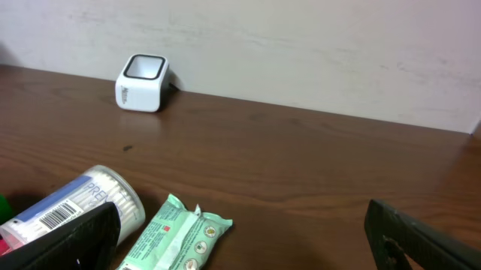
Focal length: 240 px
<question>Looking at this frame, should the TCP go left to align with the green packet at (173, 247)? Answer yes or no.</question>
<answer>Yes.</answer>
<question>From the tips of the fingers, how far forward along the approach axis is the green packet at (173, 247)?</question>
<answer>Around 9.2 centimeters forward.</answer>
